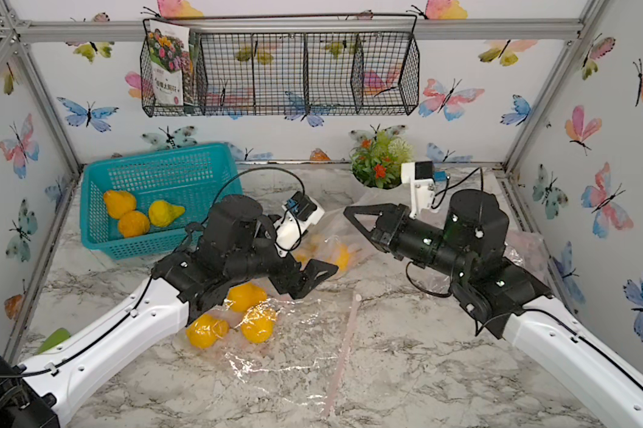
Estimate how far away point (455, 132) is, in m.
1.180
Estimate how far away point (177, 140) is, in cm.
122.1
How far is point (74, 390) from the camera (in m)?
0.436
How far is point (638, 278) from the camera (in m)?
0.833
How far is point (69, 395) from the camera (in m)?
0.431
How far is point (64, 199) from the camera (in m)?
1.223
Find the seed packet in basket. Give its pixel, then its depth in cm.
(168, 55), 90.7 cm
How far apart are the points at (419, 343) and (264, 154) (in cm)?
63.1
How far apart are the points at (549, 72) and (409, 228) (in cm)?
68.7
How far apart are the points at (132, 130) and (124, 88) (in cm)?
13.6
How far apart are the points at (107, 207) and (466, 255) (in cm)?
82.2
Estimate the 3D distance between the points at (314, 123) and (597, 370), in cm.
86.0
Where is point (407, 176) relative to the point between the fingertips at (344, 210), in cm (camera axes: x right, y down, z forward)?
8.6, -4.9, -4.4
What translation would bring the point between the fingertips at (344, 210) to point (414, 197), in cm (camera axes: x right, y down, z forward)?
9.2, -1.8, -5.7
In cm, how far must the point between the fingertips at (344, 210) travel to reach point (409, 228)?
11.3
